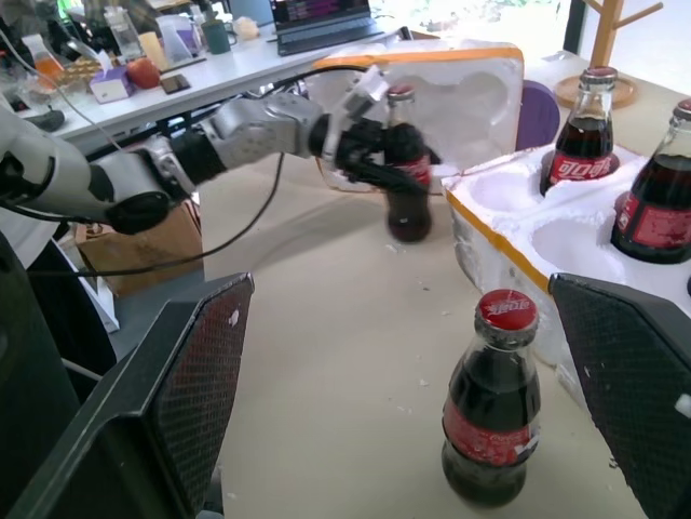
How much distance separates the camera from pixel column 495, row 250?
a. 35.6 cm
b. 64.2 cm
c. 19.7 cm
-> a
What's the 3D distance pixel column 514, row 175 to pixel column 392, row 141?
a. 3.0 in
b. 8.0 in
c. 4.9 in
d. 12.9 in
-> c
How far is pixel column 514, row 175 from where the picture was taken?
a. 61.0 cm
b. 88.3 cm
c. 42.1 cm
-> c
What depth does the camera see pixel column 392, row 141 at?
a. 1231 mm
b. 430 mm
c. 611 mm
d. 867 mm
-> b
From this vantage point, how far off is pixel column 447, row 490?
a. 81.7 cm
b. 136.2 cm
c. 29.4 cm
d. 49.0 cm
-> c
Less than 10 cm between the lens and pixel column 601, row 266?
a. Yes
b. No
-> b
